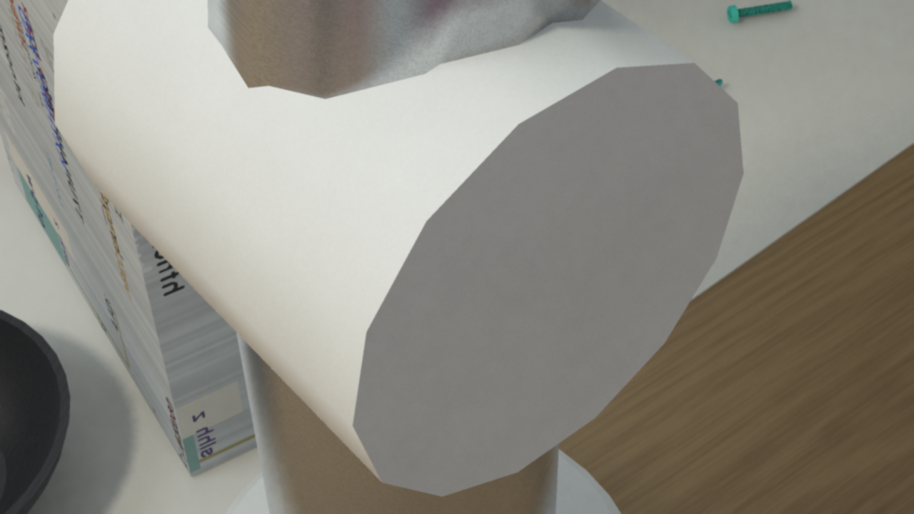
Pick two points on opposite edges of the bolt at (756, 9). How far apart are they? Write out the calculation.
True size ≈ 3.0 cm
Opposite edges: (727, 14), (792, 5)
Size in the image = √((792 - 727)² + (14 - 5)²) = 66 px
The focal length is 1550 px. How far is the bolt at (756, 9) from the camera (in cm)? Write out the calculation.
Distance = focal length × true size / size in the image = 1550 × 3.0 / 66 = 70.5 cm
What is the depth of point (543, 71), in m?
0.26
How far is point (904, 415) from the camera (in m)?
0.52
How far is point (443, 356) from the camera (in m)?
0.28
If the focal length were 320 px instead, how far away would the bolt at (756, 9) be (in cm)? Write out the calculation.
Distance = focal length × true size / size in the image = 320 × 3.0 / 66 = 14.5 cm
